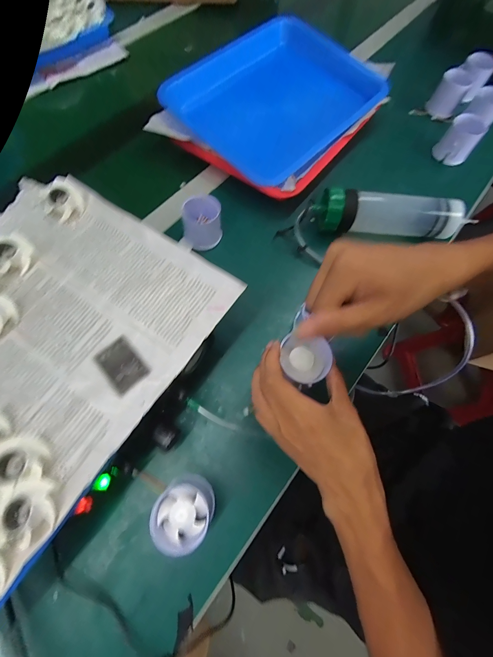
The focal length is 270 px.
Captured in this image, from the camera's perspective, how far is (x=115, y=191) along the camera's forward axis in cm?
49.8

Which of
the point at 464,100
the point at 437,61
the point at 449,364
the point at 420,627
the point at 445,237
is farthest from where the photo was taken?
the point at 449,364

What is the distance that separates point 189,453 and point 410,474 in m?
0.295

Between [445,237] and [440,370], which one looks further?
[440,370]

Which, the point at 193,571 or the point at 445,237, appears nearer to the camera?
the point at 193,571

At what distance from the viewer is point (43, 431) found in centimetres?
23.2

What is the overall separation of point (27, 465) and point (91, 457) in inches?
1.80

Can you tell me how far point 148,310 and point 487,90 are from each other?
0.672 meters

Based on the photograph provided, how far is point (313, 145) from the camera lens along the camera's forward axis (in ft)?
1.954

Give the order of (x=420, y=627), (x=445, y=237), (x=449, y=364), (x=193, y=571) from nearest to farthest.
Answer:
(x=420, y=627) → (x=193, y=571) → (x=445, y=237) → (x=449, y=364)

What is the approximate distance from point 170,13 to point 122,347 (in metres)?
0.845

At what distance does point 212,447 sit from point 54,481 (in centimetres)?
15.0

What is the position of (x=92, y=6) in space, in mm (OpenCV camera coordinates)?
(-332, -694, 589)

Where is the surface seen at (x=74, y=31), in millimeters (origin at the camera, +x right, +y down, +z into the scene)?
(-344, -595, 548)

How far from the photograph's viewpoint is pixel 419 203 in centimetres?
38.8

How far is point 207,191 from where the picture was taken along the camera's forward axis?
1.531ft

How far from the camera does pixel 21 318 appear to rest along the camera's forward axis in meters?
0.272

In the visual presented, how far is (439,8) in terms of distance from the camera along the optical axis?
0.552 meters

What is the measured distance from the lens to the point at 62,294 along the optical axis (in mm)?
281

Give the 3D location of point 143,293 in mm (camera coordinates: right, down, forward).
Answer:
(-106, -36, 281)

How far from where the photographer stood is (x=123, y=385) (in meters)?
0.244

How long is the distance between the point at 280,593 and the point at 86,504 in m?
0.346

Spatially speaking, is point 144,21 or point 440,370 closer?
point 144,21
